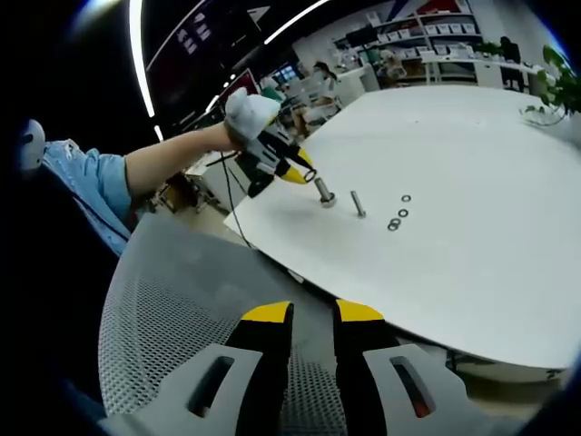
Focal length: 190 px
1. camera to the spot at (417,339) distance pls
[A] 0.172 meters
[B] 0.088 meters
[A] 0.172 meters
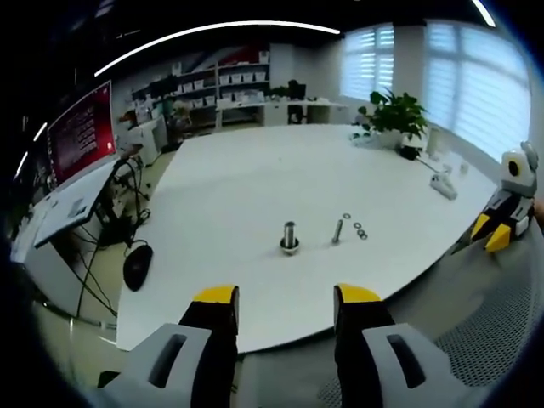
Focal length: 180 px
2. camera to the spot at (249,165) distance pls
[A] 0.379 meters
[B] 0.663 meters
[B] 0.663 meters
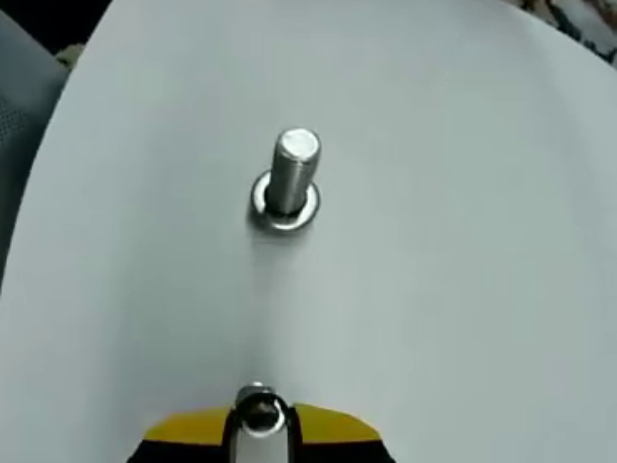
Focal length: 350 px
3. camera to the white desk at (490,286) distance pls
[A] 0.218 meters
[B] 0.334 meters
[A] 0.218 meters
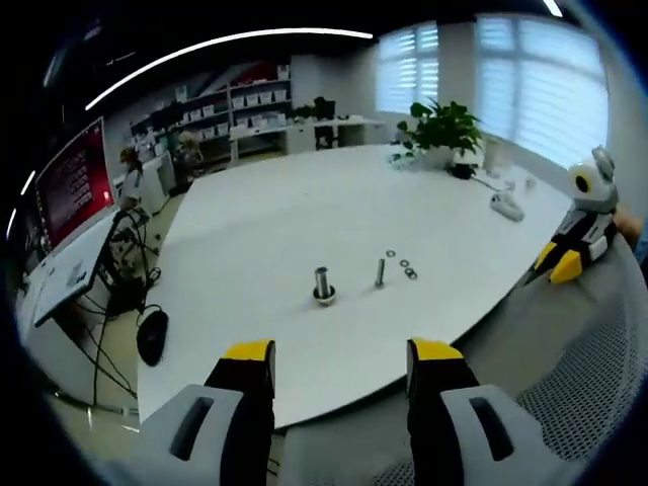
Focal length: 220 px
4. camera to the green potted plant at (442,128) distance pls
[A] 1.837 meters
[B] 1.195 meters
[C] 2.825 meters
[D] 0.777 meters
[D] 0.777 meters
